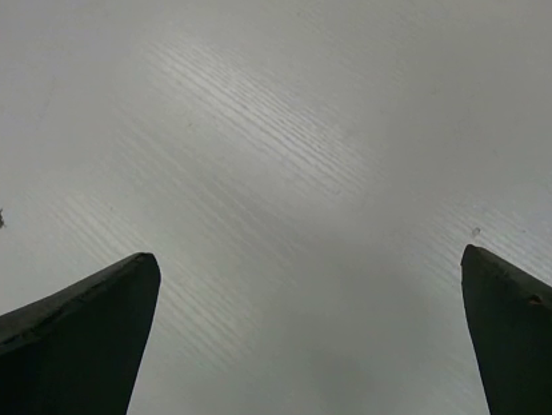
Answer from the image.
<question>Work out whether the spot at pixel column 519, row 175 or the spot at pixel column 27, row 295 is the more distant one. Answer in a sentence.</question>
<answer>Of the spot at pixel column 519, row 175 and the spot at pixel column 27, row 295, the one with the larger depth is the spot at pixel column 27, row 295.</answer>
<question>What is the depth value of the spot at pixel column 440, row 42? Answer in a sentence.</question>
<answer>Measured from the camera, the spot at pixel column 440, row 42 is 294 millimetres away.</answer>
<question>Where along the depth axis is the spot at pixel column 259, row 383, counting from the camera? Answer in a sentence.</question>
<answer>The depth at the spot at pixel column 259, row 383 is 297 millimetres.</answer>
